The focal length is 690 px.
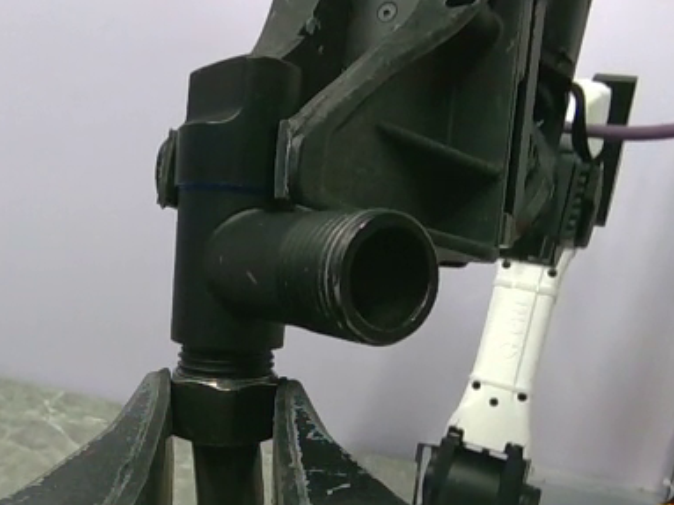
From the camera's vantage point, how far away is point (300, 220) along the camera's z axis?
115 mm

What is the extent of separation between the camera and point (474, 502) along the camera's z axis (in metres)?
0.527

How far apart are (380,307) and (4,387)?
0.924 m

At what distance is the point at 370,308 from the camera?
0.345ft

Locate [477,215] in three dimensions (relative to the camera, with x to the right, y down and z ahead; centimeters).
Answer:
(3.7, -0.9, 19.0)

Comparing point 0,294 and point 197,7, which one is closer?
point 197,7

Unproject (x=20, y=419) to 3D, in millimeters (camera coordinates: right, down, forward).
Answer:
(-394, 207, 807)

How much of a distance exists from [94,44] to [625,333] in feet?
2.418

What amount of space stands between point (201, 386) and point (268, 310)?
2.3cm

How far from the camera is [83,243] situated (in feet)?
3.004

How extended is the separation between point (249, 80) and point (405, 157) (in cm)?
5.0

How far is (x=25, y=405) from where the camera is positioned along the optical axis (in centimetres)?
84.8

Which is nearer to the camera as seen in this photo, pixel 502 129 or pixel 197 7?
pixel 502 129

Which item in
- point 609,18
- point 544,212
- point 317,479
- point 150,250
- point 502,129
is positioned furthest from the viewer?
point 150,250

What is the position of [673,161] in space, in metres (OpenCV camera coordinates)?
(0.363, -0.098, 0.801)

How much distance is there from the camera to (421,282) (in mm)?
106

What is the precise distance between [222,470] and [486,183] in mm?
123

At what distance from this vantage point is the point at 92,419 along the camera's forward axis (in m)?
0.835

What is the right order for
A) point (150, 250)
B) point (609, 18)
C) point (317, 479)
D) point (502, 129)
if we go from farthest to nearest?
point (150, 250) > point (609, 18) > point (502, 129) > point (317, 479)

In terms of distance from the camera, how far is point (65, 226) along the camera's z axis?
915mm

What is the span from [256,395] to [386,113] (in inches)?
2.84

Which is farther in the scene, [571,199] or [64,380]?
[64,380]

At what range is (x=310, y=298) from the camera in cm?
10.5
